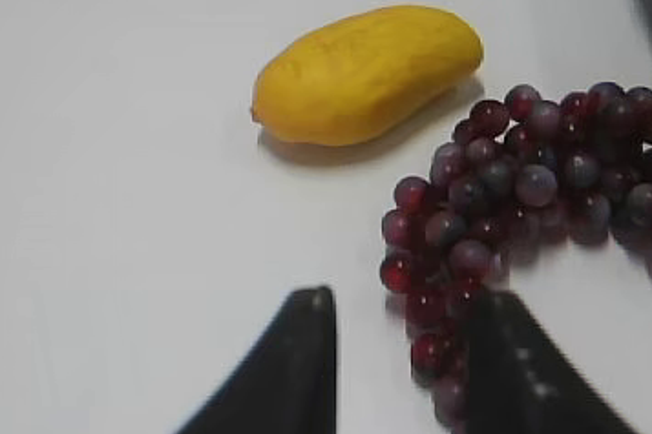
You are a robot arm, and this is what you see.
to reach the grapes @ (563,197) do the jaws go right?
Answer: Yes
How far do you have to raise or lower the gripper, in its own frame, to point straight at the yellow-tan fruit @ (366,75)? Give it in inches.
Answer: 2.3 in down
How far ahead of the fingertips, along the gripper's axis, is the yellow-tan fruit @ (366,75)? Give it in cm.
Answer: Around 29.9 cm
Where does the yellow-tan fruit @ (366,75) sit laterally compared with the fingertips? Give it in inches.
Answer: 0.5 in left
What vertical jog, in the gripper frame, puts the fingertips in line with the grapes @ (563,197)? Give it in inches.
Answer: 4.0 in down
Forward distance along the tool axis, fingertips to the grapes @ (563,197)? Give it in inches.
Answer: Around 10.3 in
